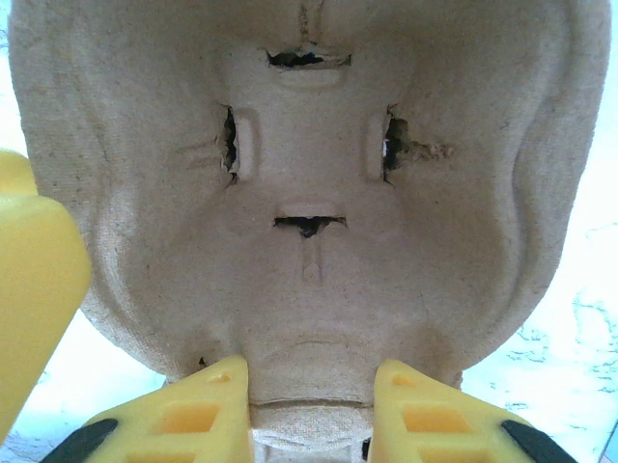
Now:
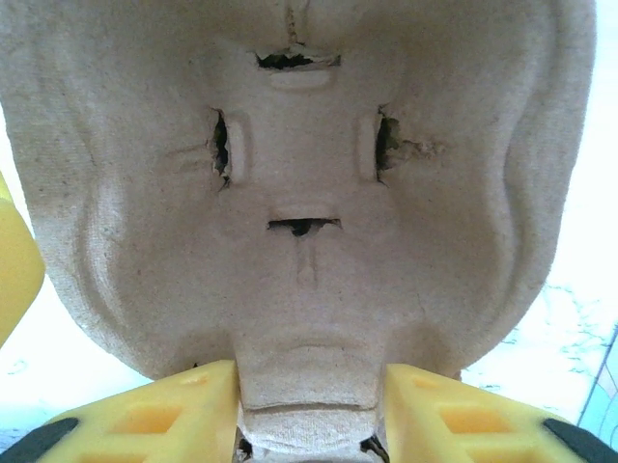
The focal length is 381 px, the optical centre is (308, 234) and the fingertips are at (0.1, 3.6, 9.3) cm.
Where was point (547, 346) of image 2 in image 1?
[576, 366]
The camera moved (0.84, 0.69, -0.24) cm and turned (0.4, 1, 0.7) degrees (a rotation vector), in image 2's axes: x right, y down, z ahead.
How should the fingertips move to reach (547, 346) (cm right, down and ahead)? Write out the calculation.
Match in image 1: (576, 366)
Lens distortion: small
With the camera's turn undone = (576, 366) rotated by (-0.4, -1, -0.7) degrees = (568, 364)
Parallax in x = 568 - 547 = 21 px
Pixels from centre = 568 - 308 = 260 px
Depth = (focal length · move right - pixels from centre · move ahead) / parallax = (381 · 0.84 - 260 · (-0.24)) / 21 = (320.04 - (-62.4)) / 21 = 382.44 / 21 = 18.2 cm
Right of the camera = (x - centre x) · depth / focal length = (547 - 308) · 18.2 / 381 = 11.4 cm
Down from the camera = (y - centre y) · depth / focal length = (346 - 234) · 18.2 / 381 = 5.4 cm
From the fingertips = (right, down, depth) - fingertips = (11.4, 5.4, 18.2) - (0.1, 3.6, 9.3) = (11.3, 1.8, 8.9) cm
Would the fingertips close on that exact spot? no
